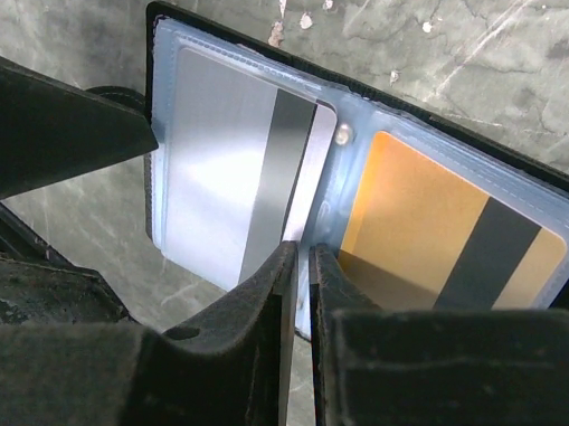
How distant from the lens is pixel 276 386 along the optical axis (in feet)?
0.294

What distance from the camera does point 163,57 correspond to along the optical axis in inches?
5.92

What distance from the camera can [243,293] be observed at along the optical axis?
100 millimetres

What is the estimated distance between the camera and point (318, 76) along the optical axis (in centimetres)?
12.6

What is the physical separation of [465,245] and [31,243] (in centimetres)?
29.0

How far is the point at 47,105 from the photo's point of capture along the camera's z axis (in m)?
0.145

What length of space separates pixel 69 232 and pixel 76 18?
0.132 metres

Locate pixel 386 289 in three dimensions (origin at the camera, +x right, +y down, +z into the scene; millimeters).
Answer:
(31, 23, 130)

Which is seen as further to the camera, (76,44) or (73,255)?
(73,255)

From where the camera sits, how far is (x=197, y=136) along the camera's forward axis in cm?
15.5

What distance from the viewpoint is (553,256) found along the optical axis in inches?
3.87

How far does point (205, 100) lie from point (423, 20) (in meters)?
0.075

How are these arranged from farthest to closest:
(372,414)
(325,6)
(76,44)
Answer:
(76,44) > (325,6) > (372,414)

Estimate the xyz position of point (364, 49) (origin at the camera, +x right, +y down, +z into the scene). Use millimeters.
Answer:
(22, -44, 115)

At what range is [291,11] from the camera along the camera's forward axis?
4.89 inches

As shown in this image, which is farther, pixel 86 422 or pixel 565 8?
pixel 565 8

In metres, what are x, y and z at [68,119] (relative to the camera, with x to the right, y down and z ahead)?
(-0.071, -0.031, 0.149)

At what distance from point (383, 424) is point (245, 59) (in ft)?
0.402

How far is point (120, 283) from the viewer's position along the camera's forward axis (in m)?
0.259

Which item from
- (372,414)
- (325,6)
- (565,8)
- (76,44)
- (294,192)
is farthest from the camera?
(76,44)

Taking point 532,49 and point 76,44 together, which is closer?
point 532,49

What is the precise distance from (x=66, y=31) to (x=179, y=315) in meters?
0.142
